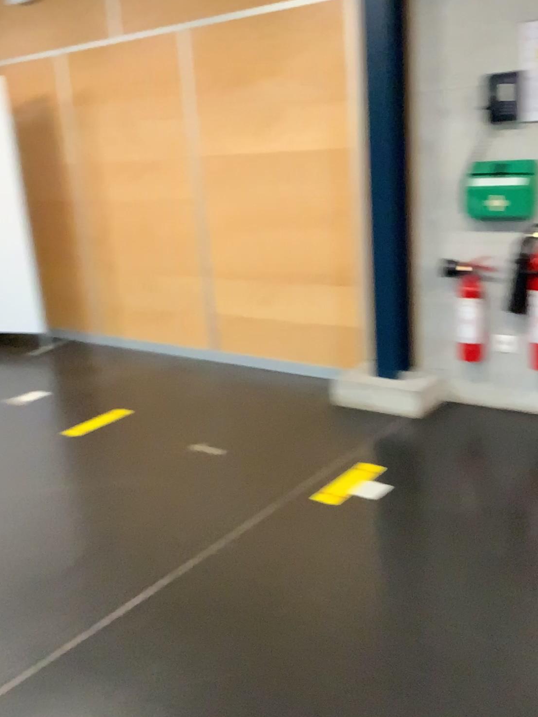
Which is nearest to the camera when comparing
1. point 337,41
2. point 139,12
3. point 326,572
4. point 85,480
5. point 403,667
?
point 403,667

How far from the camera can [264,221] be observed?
4.60 m

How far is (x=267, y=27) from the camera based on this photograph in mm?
4293

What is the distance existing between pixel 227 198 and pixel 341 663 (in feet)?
10.3

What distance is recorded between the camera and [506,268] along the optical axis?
12.5 feet

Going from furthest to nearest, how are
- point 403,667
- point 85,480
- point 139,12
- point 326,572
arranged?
point 139,12 > point 85,480 > point 326,572 > point 403,667

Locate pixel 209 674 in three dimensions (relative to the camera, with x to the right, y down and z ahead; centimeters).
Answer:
(-16, 87, 215)

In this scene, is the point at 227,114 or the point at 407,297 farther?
the point at 227,114

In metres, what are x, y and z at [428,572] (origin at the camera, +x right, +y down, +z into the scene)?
(0.52, 0.70, 2.56)

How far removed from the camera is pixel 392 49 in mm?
3880

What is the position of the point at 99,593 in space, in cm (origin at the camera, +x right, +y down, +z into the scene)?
(-56, 78, 257)

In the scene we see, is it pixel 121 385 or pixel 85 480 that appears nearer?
pixel 85 480

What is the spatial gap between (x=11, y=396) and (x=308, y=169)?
7.28 ft

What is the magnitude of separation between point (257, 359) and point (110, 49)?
2.11 metres

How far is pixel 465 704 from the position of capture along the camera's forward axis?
199cm

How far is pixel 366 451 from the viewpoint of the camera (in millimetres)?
3562

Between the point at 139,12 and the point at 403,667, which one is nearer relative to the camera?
the point at 403,667

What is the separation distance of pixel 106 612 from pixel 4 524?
0.84 meters

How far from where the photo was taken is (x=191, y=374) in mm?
4860

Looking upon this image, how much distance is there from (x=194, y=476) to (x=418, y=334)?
1384 millimetres

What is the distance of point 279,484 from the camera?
10.8 feet

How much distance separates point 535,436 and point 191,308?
231 cm

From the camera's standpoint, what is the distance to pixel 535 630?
2.24 meters
